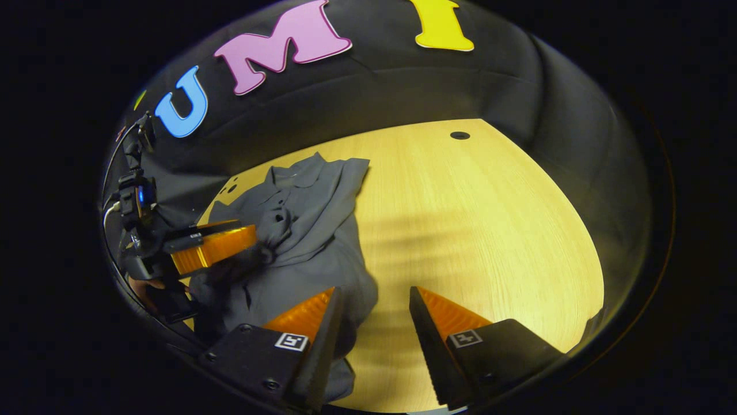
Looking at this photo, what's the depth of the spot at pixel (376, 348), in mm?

154 mm or so.

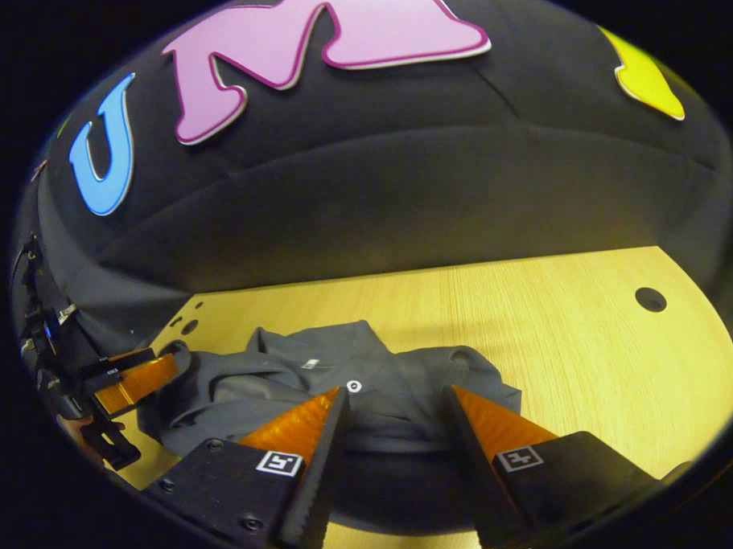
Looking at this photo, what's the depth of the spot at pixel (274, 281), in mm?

467 mm or so.

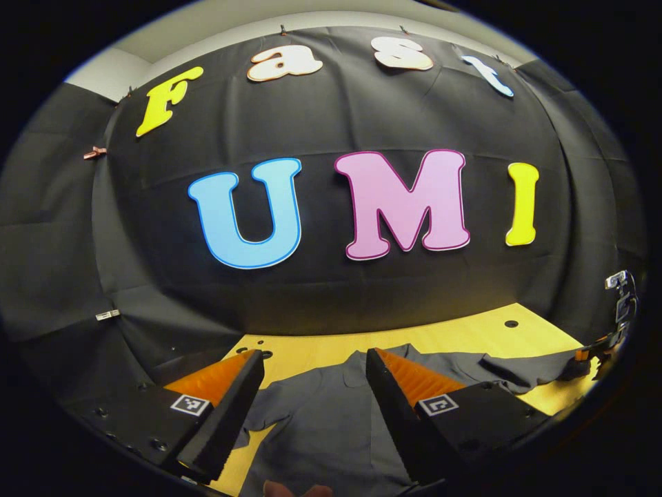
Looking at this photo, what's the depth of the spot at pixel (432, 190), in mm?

518 mm or so.

